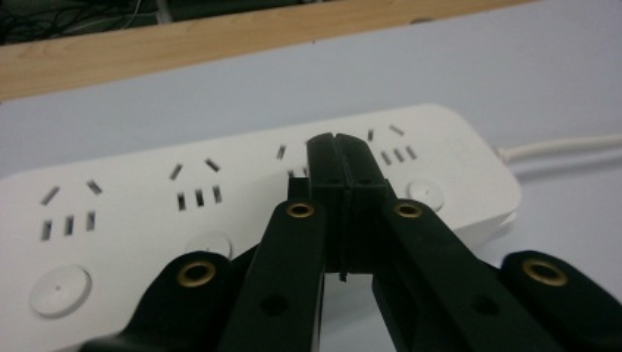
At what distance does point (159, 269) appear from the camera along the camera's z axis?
0.324 feet

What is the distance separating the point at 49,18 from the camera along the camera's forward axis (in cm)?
142.3

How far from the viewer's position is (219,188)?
4.70 inches

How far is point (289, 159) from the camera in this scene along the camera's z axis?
13.1 centimetres

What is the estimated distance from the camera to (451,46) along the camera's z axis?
285 mm

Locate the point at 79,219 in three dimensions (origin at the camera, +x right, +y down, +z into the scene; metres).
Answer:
(-0.078, 0.014, 0.106)

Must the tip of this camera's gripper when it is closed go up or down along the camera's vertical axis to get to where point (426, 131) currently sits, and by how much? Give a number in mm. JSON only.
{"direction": "up", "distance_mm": 23}

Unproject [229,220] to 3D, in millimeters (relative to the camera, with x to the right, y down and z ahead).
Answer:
(-28, 16, 111)

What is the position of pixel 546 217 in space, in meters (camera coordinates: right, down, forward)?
(0.128, 0.023, 0.172)

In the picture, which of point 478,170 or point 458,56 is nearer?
point 478,170

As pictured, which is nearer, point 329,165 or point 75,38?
point 329,165

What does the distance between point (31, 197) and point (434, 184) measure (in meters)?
0.15

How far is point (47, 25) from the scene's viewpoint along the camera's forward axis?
139.2 cm

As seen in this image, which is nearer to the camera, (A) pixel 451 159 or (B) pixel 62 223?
(B) pixel 62 223

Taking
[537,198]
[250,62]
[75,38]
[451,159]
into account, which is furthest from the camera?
[75,38]

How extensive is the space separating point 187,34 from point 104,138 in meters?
0.15

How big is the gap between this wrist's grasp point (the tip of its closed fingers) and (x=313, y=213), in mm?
36

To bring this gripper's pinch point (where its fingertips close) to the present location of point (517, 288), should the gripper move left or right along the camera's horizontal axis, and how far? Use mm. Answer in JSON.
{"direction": "right", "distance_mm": 29}

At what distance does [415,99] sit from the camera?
8.95 inches

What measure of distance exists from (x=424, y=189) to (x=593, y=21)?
1.279ft

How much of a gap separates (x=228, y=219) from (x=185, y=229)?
0.01 meters

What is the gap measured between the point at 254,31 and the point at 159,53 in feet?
0.28

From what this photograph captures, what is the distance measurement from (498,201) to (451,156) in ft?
0.09

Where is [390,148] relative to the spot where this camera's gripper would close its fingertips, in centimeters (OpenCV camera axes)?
(2.5, -1.4, 2.8)

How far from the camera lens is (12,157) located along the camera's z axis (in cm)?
15.9

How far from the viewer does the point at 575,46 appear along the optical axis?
0.31 m

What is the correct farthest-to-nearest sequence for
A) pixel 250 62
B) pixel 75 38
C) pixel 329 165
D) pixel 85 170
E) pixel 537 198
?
pixel 75 38 → pixel 250 62 → pixel 537 198 → pixel 85 170 → pixel 329 165
